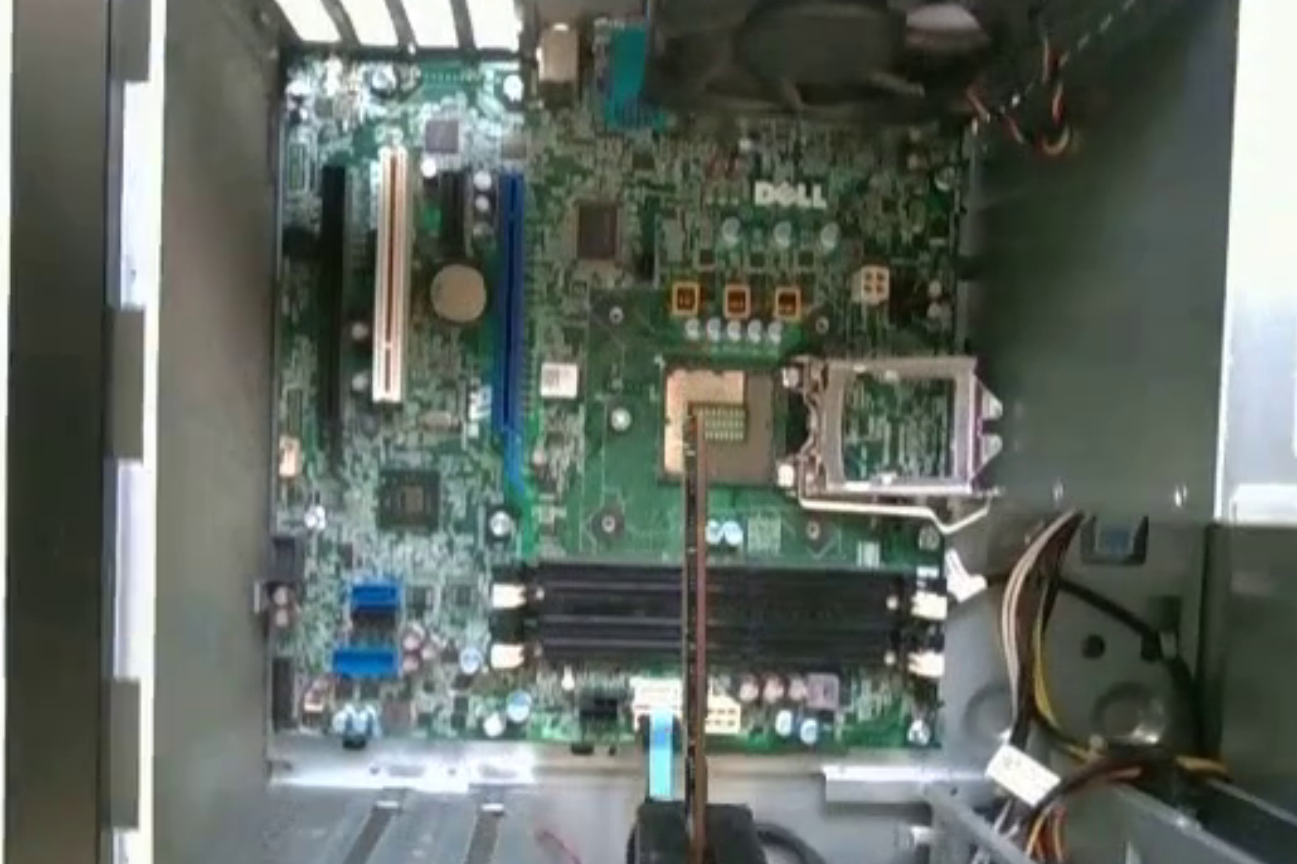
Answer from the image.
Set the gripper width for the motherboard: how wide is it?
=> Around 246 mm across.
